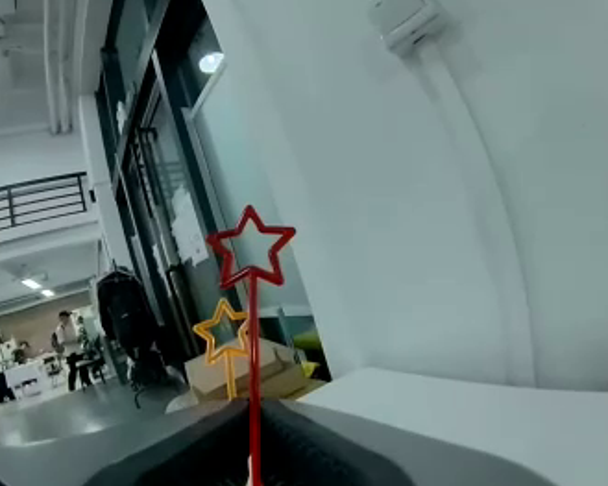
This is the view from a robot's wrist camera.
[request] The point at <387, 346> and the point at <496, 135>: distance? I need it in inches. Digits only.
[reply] 14.0
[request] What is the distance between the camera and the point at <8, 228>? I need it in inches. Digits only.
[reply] 108.9
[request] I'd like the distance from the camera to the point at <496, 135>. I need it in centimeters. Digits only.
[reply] 30.5
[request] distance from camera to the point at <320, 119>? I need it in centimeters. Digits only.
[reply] 47.7
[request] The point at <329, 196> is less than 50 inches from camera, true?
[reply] yes
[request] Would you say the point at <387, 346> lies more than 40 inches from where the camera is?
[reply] no
